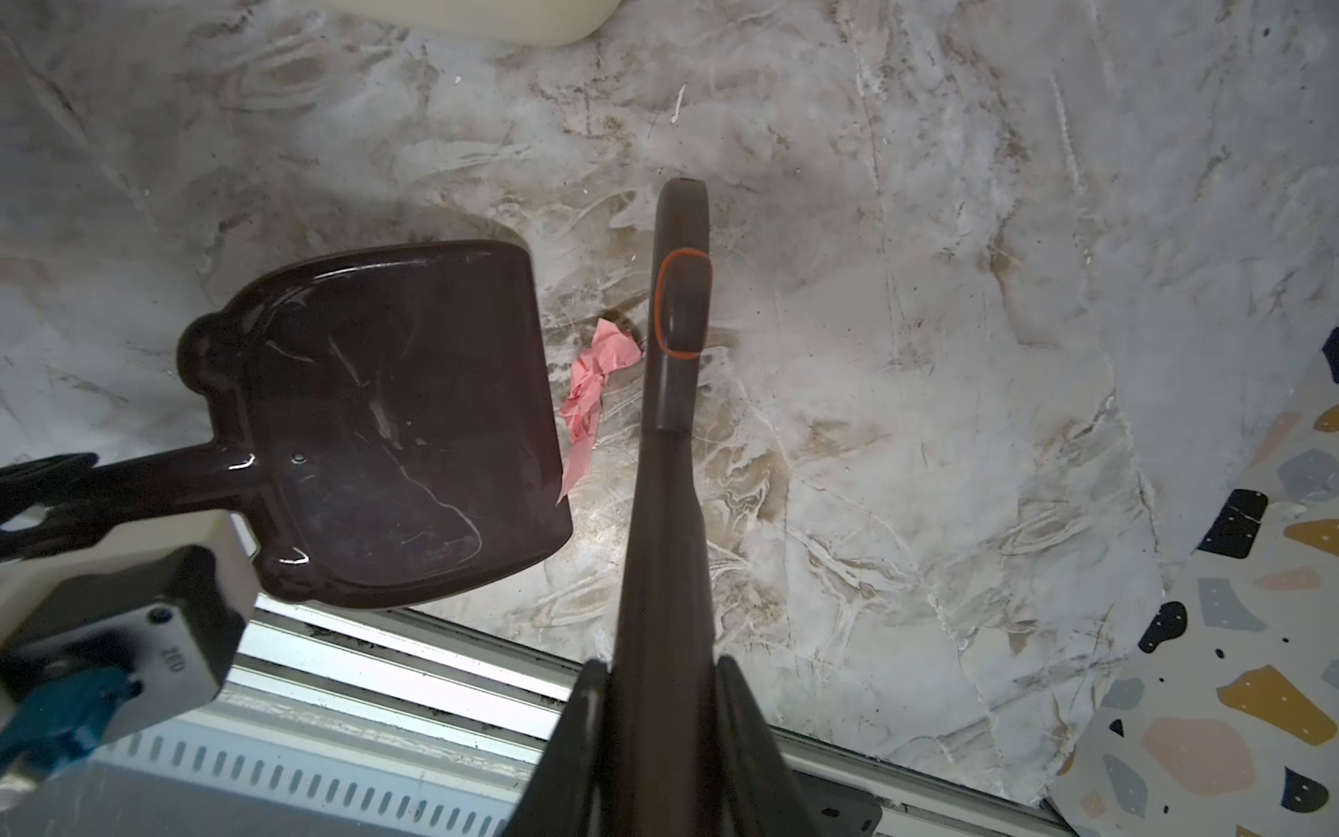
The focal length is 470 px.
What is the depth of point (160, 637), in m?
0.112
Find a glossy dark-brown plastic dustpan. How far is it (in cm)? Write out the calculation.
Pixel: (369, 376)
Endpoints: (261, 278), (312, 598)
Size in pixels = √((312 − 261)² + (598 − 278)²) = 324 px
Real size ≈ 13.8 cm
Depth = focal length × real size ÷ size in pixels = 470 × 13.8 ÷ 324 = 20.0 cm
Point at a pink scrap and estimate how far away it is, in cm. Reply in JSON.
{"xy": [611, 353], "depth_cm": 26.6}
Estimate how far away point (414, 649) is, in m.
0.288
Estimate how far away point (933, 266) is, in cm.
28.5
